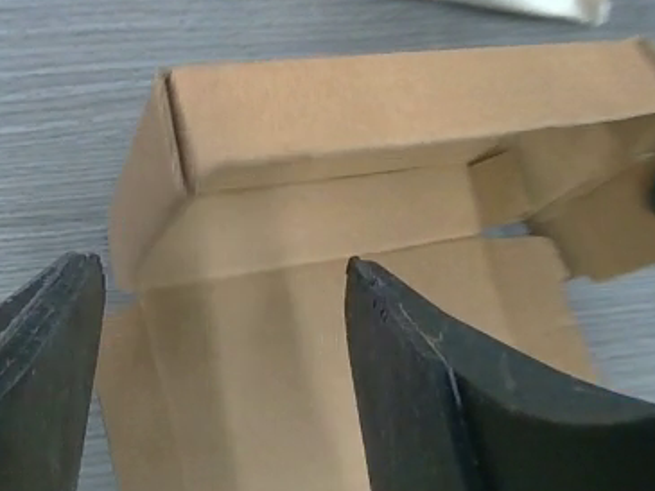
* **real distance the spot at (70, 321) to the spot at (295, 418):** 9 cm
* **distance camera to the spot at (295, 418):** 19 cm
* **camera range to the spot at (341, 86):** 14 cm
